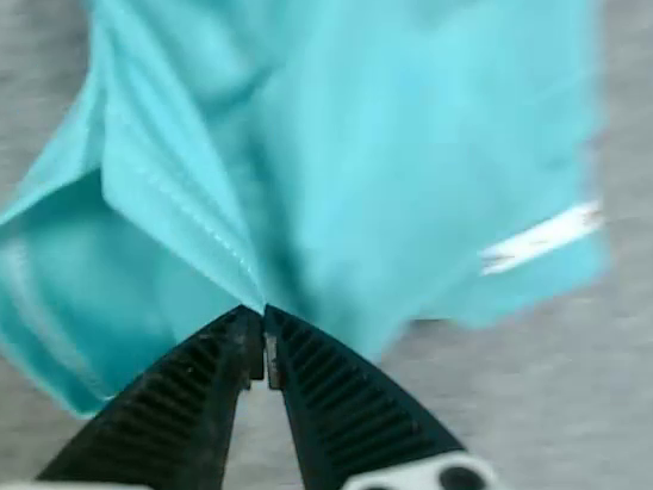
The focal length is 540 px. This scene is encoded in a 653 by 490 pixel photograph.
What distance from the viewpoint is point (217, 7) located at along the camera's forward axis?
14.3 centimetres

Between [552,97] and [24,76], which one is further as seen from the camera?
[552,97]

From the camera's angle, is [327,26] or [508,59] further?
[508,59]

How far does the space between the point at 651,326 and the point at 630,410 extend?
2.50 inches

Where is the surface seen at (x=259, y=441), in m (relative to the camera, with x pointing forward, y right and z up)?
(0.237, -0.029, -0.085)

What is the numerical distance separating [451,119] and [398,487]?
0.408ft

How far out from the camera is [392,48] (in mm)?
160

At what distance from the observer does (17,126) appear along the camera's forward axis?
14.8 cm

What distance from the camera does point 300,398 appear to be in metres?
0.097

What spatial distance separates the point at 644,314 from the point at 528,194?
13.3 cm

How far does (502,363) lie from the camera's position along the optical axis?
0.262 meters

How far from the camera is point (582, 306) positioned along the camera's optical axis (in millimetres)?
260

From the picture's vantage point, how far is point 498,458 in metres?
0.302

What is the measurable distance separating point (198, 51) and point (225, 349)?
85 mm

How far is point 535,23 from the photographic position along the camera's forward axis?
176mm

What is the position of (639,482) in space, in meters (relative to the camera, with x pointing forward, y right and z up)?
(0.361, 0.200, -0.152)

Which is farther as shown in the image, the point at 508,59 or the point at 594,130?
the point at 594,130

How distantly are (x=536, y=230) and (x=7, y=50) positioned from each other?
17.7 centimetres

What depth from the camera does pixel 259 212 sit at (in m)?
0.169

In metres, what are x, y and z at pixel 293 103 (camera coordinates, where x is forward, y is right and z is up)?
(0.157, -0.010, 0.041)

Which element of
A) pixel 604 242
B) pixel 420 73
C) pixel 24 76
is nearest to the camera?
pixel 24 76

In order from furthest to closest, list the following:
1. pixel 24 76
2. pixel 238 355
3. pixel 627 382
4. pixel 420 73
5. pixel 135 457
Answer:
pixel 627 382 → pixel 420 73 → pixel 24 76 → pixel 238 355 → pixel 135 457
